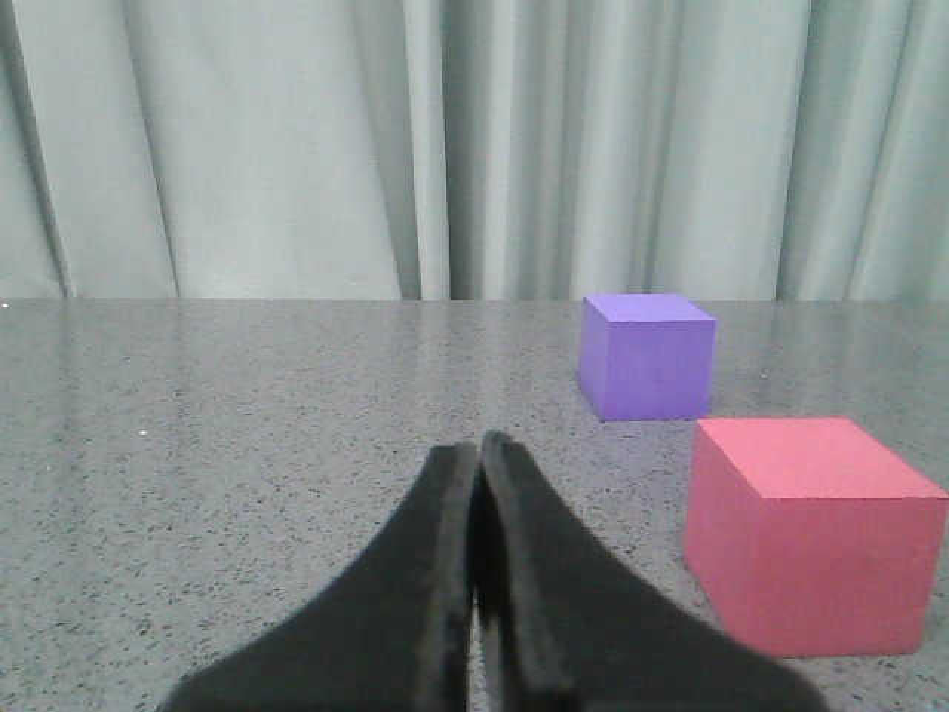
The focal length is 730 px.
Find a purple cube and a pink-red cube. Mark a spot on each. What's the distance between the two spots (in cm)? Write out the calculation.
Purple cube: at (645, 353), depth ≈ 40.6 cm
Pink-red cube: at (808, 531), depth ≈ 22.6 cm
Offset across the image ≈ 4.8 cm
Depth offset = 40.6 - 22.6 = 18.0 cm
Straight-line distance = √(offset across the image² + depth offset²) = √(4.8² + 18.0²) = 18.6 cm
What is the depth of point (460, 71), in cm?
63.4
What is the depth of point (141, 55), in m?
0.60
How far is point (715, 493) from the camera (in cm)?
26.0
